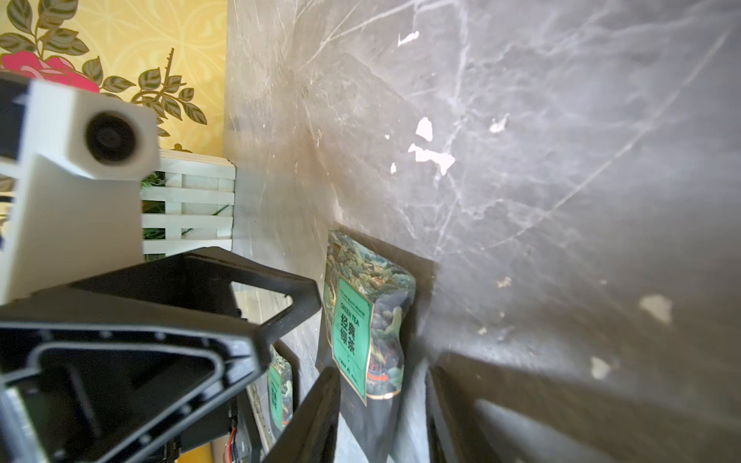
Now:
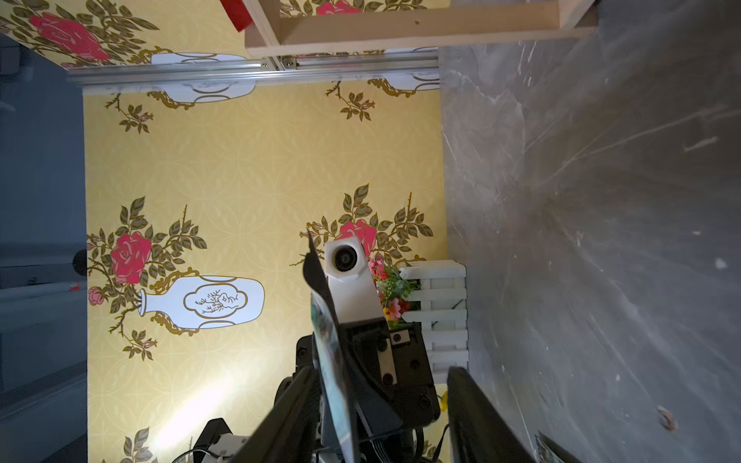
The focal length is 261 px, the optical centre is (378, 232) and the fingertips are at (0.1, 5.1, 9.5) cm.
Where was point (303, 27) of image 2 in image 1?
out of view
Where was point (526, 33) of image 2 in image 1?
out of view
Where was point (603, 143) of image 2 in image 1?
[351, 24]
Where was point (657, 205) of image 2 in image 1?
[371, 105]
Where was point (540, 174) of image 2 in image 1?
[303, 55]
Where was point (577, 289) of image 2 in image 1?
[309, 193]
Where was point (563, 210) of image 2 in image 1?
[313, 104]
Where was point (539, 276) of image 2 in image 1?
[287, 179]
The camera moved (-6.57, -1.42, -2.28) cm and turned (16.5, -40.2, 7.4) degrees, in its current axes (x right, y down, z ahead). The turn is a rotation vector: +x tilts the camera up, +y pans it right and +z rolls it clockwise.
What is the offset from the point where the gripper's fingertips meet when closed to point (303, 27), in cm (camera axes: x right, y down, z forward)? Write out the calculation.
Match in image 1: out of view, so can't triangulate
Estimated depth ≈ 17.3 cm
Right of the camera ≈ -5.0 cm
Down from the camera ≈ -12.8 cm
From the fingertips = (right, down, depth) − fingertips = (-5.0, -12.8, 17.3) − (0.1, 5.1, 9.5) = (-5.1, -17.9, 7.8) cm
Would closing now pinch that exact spot? no
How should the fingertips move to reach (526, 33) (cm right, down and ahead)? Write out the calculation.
Match in image 1: out of view, so can't triangulate
Estimated depth ≈ 17.1 cm
Right of the camera ≈ 9.7 cm
Down from the camera ≈ -12.2 cm
From the fingertips = (right, down, depth) − fingertips = (9.7, -12.2, 17.1) − (0.1, 5.1, 9.5) = (9.6, -17.3, 7.6) cm
Would closing now pinch that exact spot? no
